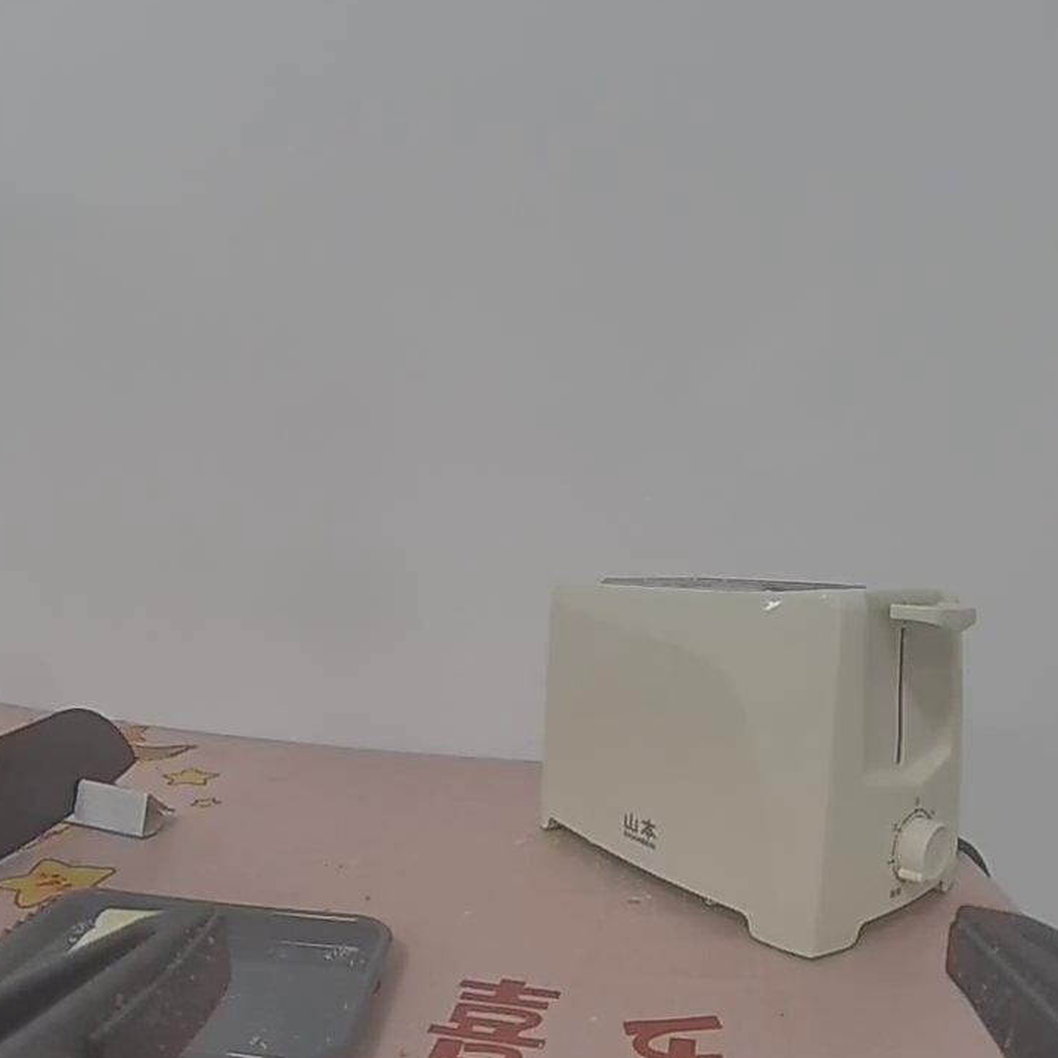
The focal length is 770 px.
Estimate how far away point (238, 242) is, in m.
0.694
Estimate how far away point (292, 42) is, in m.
0.694
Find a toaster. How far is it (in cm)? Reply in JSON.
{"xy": [757, 740], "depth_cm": 33.9}
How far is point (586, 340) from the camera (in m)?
0.656
